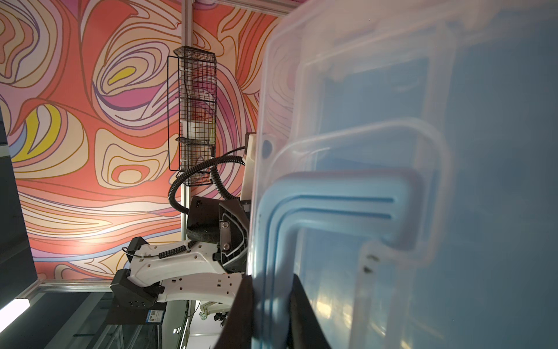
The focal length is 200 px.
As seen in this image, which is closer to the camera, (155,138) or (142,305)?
(142,305)

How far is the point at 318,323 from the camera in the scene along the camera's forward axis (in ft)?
0.192

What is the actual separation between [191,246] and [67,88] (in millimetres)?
705

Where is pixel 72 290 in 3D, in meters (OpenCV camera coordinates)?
(-0.785, 0.441, 0.785)

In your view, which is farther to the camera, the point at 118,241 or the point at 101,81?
the point at 118,241

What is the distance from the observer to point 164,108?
68.5 centimetres

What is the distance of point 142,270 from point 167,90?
528 millimetres

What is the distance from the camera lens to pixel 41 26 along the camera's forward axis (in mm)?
585

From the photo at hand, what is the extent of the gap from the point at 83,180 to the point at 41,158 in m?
0.136

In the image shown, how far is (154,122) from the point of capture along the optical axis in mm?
690

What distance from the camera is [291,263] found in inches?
2.86

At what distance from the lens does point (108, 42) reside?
0.620 m

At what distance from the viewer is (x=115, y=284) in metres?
0.341

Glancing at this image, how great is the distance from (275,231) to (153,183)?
2.599ft

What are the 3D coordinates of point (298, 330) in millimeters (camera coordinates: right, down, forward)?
(9, 42, 57)

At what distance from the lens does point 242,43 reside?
677mm

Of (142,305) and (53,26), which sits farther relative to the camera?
(53,26)
